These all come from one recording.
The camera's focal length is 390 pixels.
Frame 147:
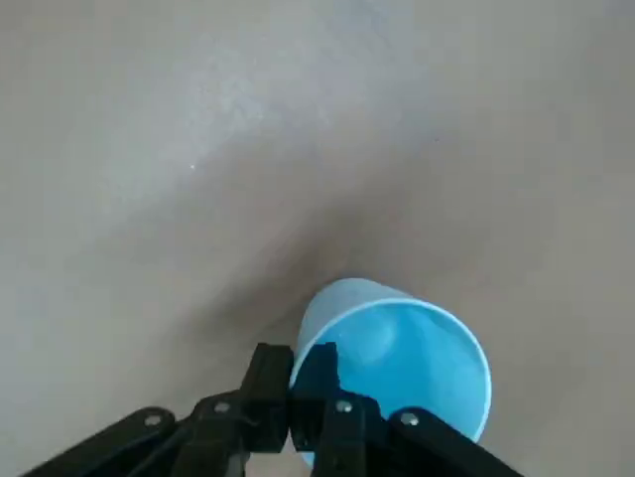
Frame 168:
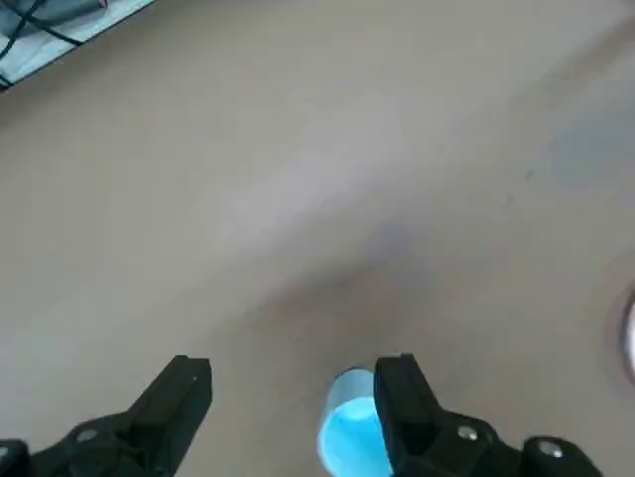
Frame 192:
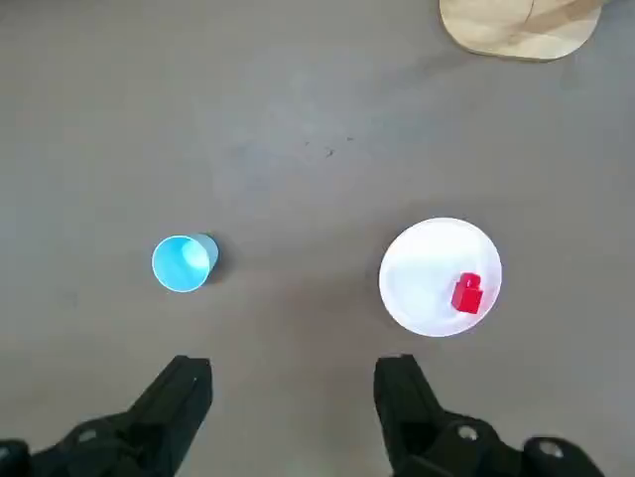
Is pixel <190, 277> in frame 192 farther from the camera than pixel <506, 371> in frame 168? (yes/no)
yes
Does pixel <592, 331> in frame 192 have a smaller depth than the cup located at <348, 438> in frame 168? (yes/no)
no
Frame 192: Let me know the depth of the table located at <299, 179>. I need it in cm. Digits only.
56.4
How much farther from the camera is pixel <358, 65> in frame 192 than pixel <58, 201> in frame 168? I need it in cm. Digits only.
16.7
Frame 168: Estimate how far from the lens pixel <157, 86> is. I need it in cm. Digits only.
36.5
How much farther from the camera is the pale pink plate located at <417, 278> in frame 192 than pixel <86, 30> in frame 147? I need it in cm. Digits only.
40.5
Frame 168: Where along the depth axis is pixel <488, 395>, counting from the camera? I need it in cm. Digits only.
39.2
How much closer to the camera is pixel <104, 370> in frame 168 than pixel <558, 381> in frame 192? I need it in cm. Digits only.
24.3
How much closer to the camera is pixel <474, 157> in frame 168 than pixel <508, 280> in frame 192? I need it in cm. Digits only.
21.9
